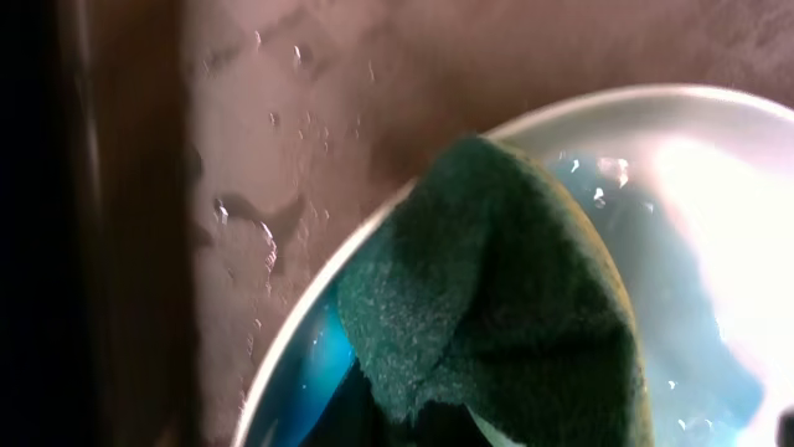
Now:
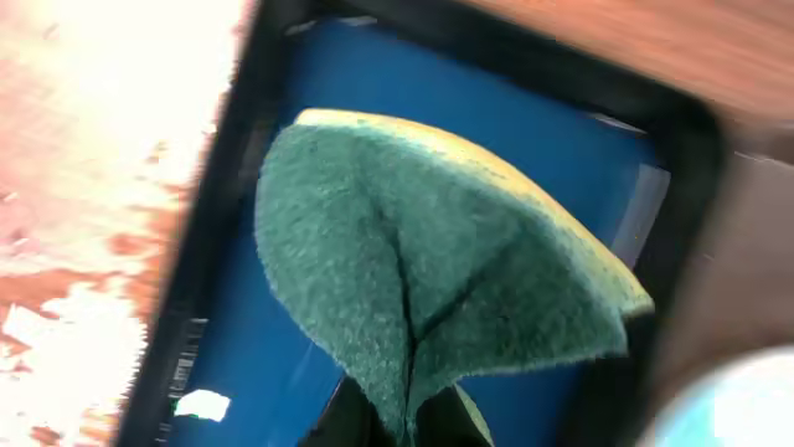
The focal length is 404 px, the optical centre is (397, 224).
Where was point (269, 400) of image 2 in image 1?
out of view
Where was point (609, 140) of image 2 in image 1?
out of view
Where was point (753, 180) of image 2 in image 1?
out of view
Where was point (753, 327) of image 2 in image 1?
[472, 105]
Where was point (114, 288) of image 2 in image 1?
out of view
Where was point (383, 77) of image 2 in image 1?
out of view
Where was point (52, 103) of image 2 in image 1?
out of view
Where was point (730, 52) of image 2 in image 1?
out of view
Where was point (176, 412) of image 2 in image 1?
out of view
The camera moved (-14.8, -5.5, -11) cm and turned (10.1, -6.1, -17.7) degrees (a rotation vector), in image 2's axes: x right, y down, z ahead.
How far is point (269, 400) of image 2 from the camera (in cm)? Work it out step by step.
Match in image 1: out of view, so can't triangulate
Depth ≈ 18.6 cm
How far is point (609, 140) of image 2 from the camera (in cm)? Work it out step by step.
Match in image 1: out of view, so can't triangulate
Depth ≈ 18.4 cm
